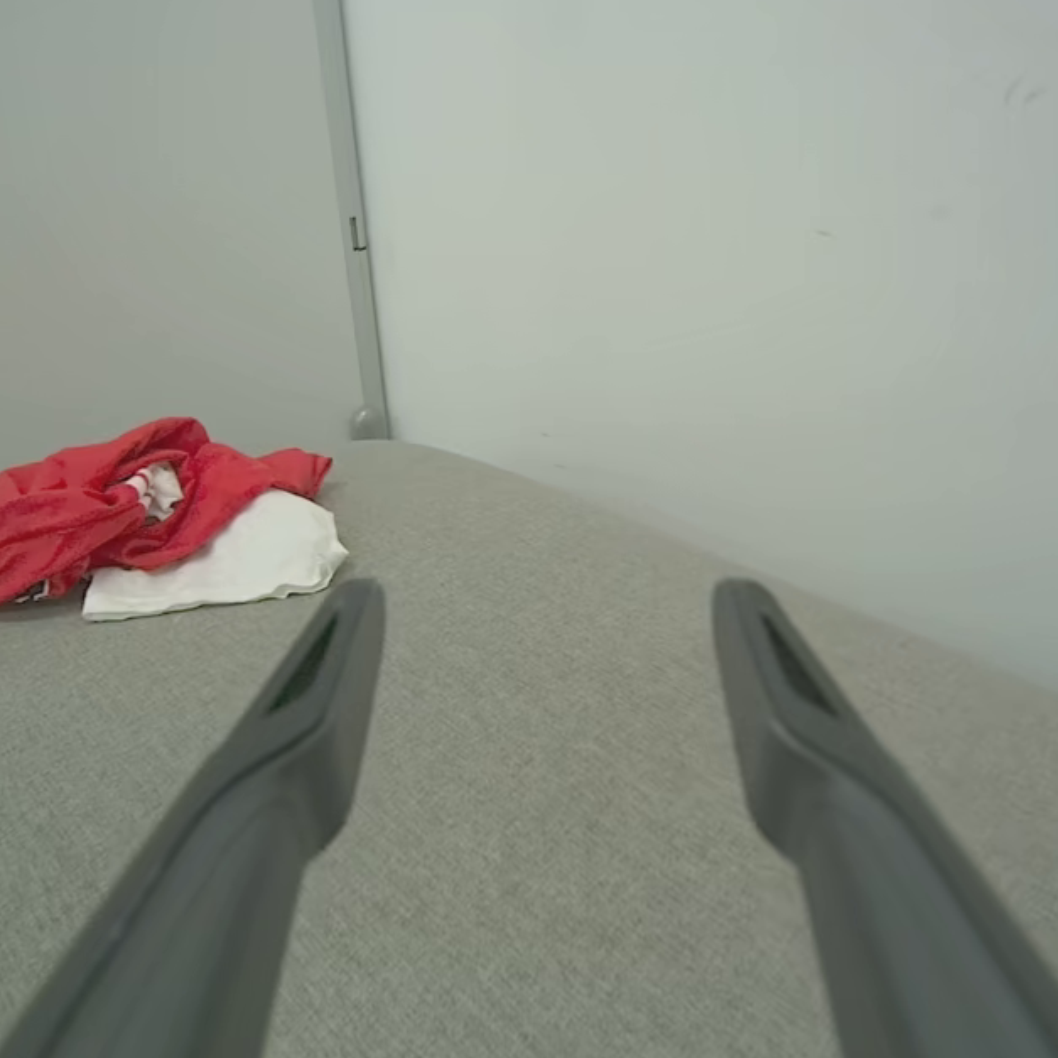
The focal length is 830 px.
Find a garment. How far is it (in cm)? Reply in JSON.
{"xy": [56, 525], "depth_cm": 41.6}
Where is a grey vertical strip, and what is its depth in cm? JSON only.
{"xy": [333, 48], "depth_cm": 84.6}
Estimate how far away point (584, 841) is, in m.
0.293
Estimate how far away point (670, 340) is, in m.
0.698
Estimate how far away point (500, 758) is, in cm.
32.9
